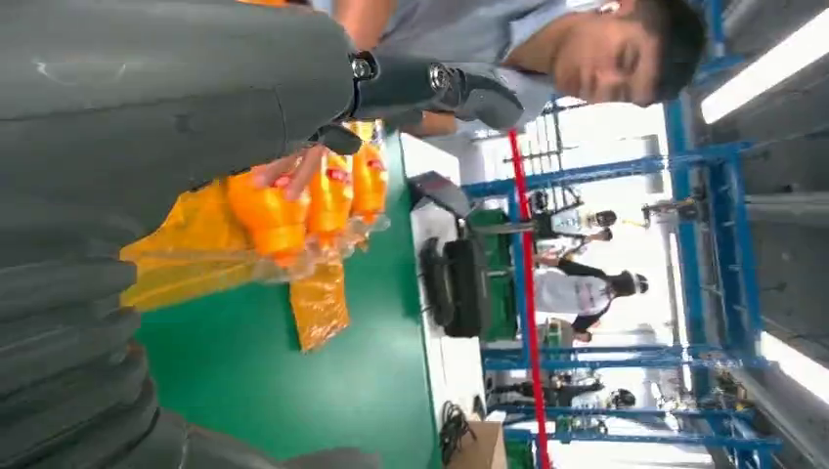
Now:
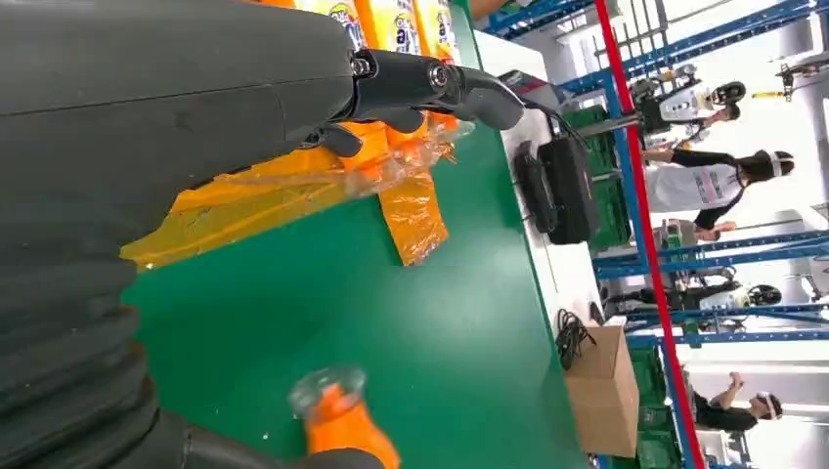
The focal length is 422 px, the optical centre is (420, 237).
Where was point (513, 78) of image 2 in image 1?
[432, 177]
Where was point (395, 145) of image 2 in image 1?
[314, 233]
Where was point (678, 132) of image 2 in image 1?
[565, 242]
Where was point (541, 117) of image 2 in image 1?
[449, 218]
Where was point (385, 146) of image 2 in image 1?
[306, 235]
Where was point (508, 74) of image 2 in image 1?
[428, 174]
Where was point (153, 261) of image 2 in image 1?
hidden
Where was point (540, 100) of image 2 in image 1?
[451, 203]
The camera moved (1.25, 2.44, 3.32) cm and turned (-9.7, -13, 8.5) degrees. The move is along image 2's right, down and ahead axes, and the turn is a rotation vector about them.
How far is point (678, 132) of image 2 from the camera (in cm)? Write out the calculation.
Same point in image 1: (565, 242)
Lens distortion: small
Corrected for the turn = (565, 242) rotated by (9.7, 13, -8.5) degrees = (680, 134)
Disparity in x = 680 − 678 = 2 px, too small to triangulate
Depth by eye ≈ 276.0 cm
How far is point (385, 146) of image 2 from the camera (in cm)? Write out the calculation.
Same point in image 1: (306, 235)
Lens distortion: small
Corrected for the turn = (306, 235) rotated by (9.7, 13, -8.5) degrees = (399, 174)
Disparity in y = 174 − 146 = 28 px
Pixels from centre = 174 − 237 = -63 px
Depth = (focal length × move down − pixels from centre × move ahead) / disparity = (422 × 2.44 − (-63) × 3.32) / 28 = (1029.68 − (-209.16)) / 28 = 1238.84 / 28 = 44.2 cm
